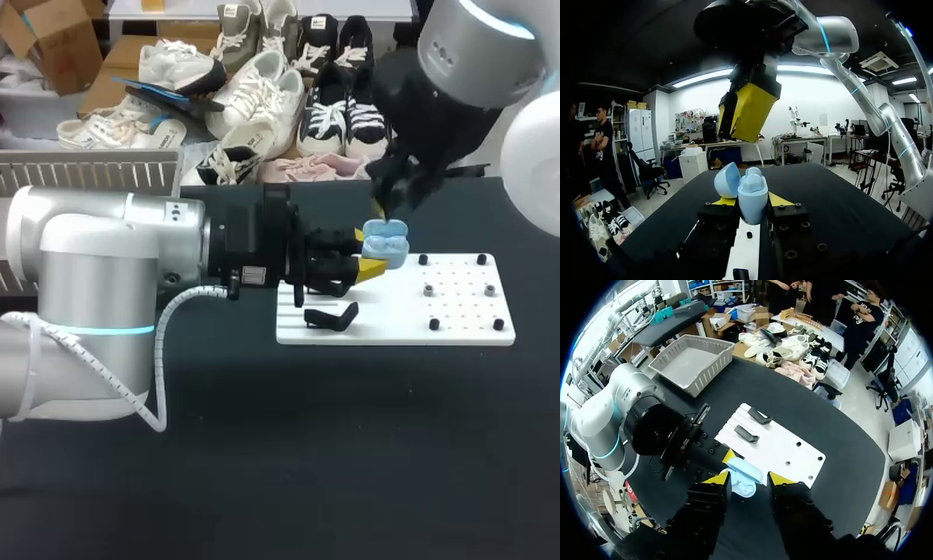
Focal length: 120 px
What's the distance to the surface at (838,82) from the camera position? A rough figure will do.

2.8 m.

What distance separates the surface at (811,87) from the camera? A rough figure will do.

2.9 m.

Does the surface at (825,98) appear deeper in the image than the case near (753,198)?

Yes.

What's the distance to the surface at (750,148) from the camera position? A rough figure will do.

3.1 m.

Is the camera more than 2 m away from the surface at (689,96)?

Yes.

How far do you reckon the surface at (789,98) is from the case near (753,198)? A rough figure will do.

3.2 m.

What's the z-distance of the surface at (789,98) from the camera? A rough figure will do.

2.9 m.

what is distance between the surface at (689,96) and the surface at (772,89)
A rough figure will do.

3.9 m.

